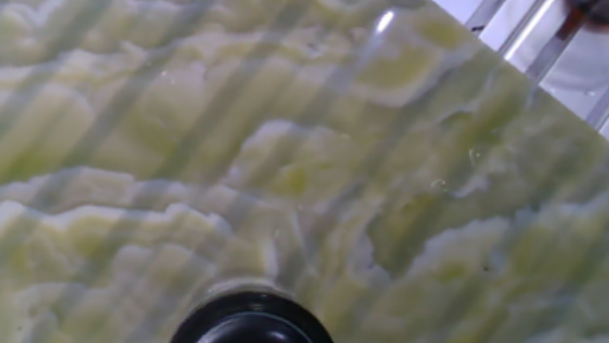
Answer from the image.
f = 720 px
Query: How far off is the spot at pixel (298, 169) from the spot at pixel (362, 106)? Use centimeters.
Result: 4.6
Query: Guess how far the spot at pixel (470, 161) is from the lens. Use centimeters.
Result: 37.8
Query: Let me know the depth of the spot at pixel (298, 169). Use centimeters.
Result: 36.9
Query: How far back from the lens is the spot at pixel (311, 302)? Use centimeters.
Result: 36.5
